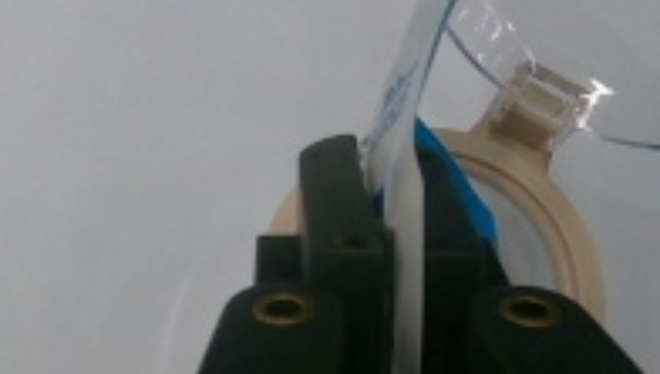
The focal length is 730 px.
### Which one is closer up, the spot at column 126, row 109 or the spot at column 361, row 321?
The spot at column 361, row 321.

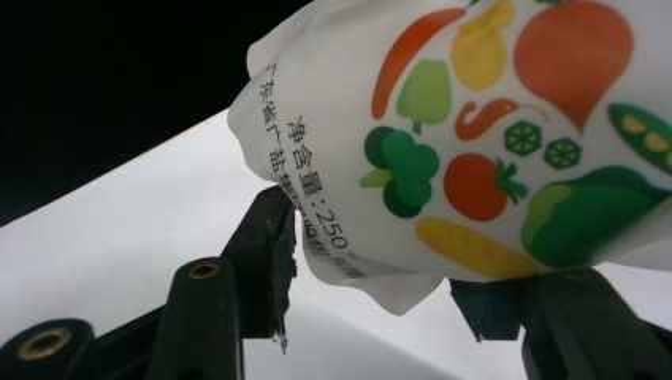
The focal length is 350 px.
### Which one is closer up, the spot at column 76, row 225 or the spot at column 206, row 144?
The spot at column 76, row 225.

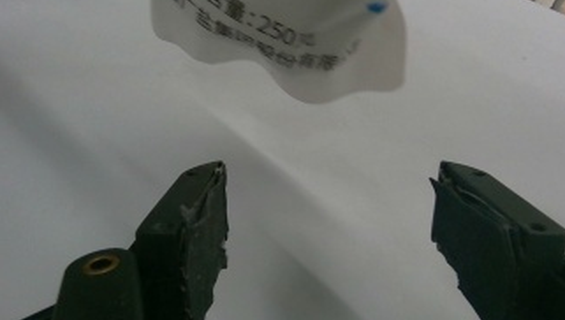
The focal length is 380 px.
### Which one is closer up, the spot at column 233, row 106 or the spot at column 234, row 176?
The spot at column 234, row 176.

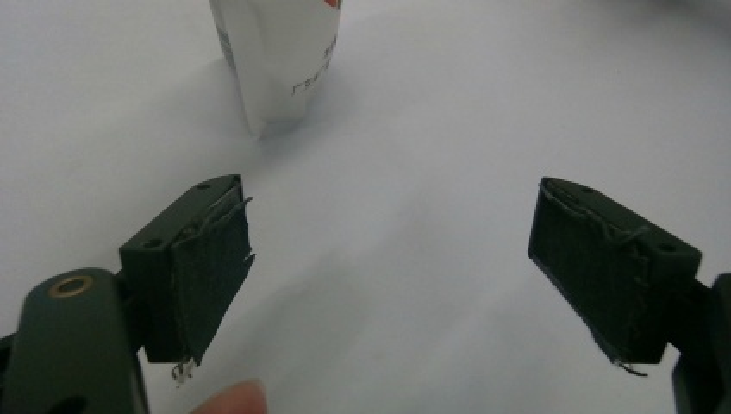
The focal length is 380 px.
### Which one is closer up, the spot at column 345, row 109 or the spot at column 257, row 245?
The spot at column 257, row 245.

